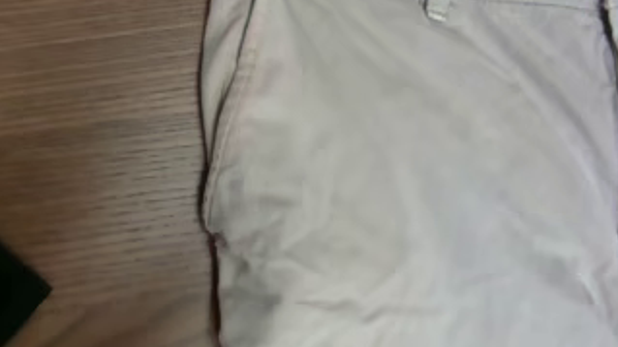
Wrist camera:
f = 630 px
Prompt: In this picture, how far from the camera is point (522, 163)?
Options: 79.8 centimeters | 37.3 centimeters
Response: 37.3 centimeters

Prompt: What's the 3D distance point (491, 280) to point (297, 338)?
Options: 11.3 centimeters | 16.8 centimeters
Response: 11.3 centimeters

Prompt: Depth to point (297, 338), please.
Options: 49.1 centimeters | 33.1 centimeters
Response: 33.1 centimeters

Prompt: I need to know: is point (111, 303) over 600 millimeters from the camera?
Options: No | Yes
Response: No

